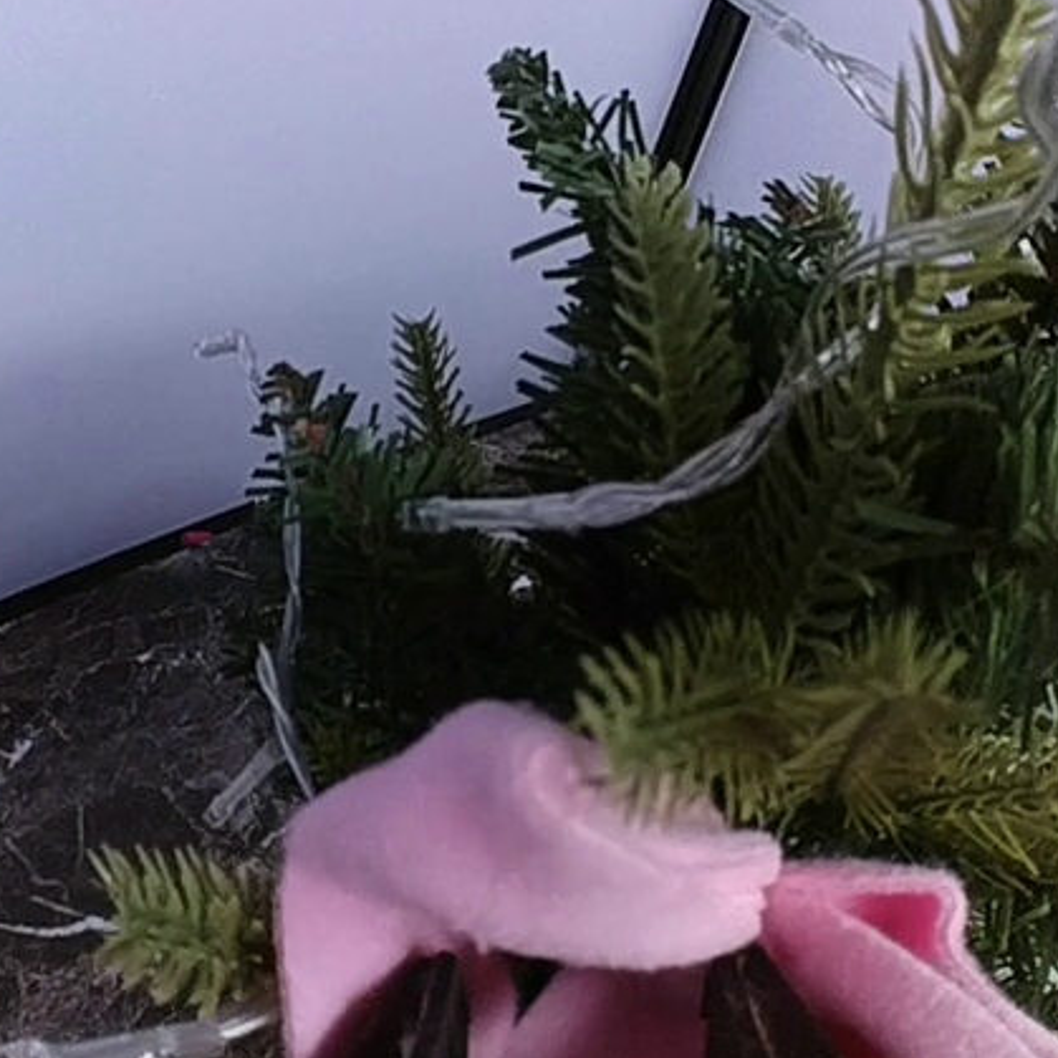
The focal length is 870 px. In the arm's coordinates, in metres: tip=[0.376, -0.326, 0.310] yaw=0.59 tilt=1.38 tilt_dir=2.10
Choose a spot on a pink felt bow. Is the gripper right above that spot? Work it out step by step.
Pink felt bow: at (483, 847)
Spot straight below the gripper: (587, 987)
Gap right in the image ≈ -0.019 m
Gap up in the image ≈ 0.001 m
Image right, in the arm's axes = (cos(yaw), sin(yaw)) = (cos(0.59), sin(0.59)) = (0.831, 0.556)
Image up, in the arm's axes = (-sin(yaw), cos(yaw)) = (-0.556, 0.831)
Move = gap right · image right + gap up · image up = -0.019 · (0.831, 0.556) + 0.001 · (-0.556, 0.831) = (-0.016, -0.010) m
Goal = tip + move = (0.376, -0.326) + (-0.016, -0.010) = (0.360, -0.336) m
Length of the move = √((-0.016)² + (-0.010)²) = 0.019 m
Lined up (within 0.02 m)? 0.019 < 0.02, so yes
